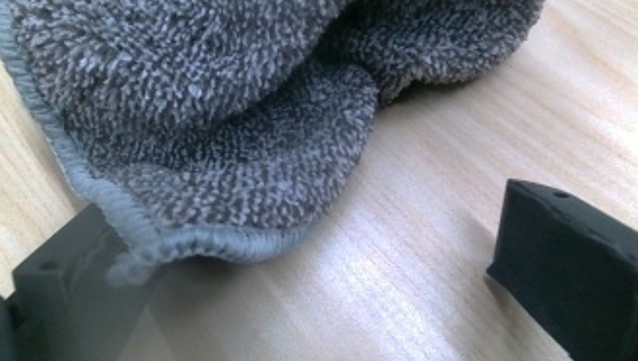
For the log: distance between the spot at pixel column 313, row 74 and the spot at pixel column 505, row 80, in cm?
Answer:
Straight line: 6.5 centimeters.
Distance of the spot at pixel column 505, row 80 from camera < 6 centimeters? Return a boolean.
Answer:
False
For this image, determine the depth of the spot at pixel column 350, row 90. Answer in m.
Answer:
Maybe 0.103 meters.
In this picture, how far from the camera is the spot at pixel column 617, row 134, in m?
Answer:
About 0.125 meters from the camera.
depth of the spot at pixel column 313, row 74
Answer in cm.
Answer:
It's roughly 10.6 centimeters from the lens.
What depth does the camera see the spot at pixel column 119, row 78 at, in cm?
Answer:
Somewhere near 7.9 centimeters.
